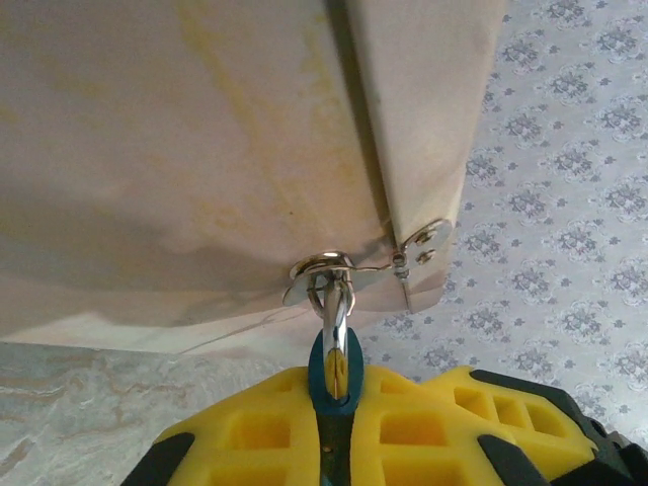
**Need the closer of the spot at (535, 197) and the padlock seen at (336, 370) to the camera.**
padlock seen at (336, 370)

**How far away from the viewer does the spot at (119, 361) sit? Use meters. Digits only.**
0.184

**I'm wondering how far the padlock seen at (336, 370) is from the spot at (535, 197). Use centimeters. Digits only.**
60.9

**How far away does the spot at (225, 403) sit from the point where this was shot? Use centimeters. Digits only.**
7.4

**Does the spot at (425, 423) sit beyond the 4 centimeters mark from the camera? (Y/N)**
Y.

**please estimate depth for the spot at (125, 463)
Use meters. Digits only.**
0.185

